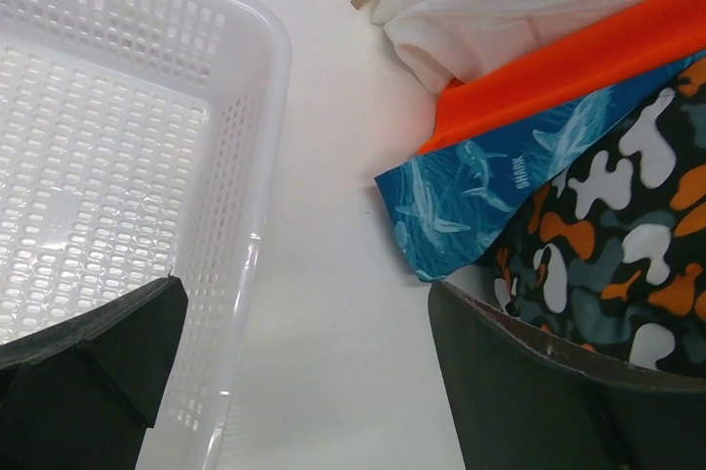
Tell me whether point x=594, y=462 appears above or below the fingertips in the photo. below
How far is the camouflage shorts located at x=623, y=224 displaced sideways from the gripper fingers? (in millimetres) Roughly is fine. 216 to the right
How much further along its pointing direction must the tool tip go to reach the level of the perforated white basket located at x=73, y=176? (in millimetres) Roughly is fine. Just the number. 166
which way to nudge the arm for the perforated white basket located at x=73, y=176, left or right left
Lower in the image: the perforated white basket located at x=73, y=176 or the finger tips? the finger tips
